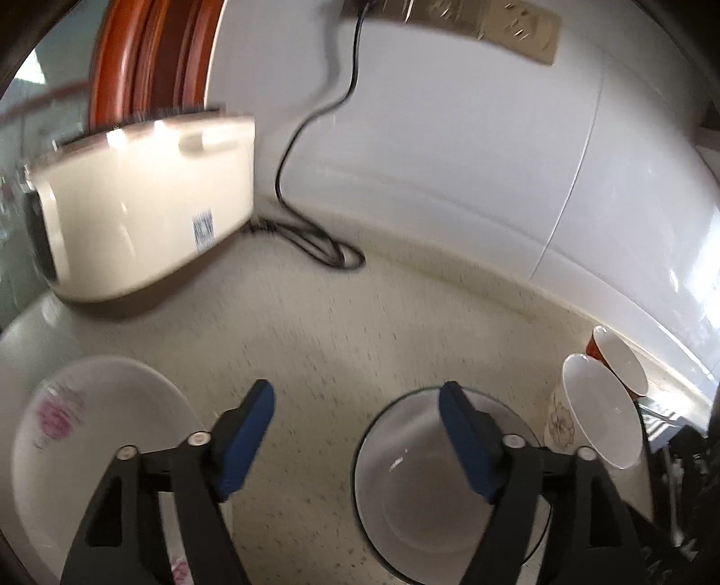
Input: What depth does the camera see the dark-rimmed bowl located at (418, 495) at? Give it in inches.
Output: 5.3 in
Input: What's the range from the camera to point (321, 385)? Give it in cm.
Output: 18.7 cm
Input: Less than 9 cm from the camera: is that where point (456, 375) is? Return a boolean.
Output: false
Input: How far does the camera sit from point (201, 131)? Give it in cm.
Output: 14.8 cm
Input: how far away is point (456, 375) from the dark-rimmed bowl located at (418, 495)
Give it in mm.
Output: 109 mm
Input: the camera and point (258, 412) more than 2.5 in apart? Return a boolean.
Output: true
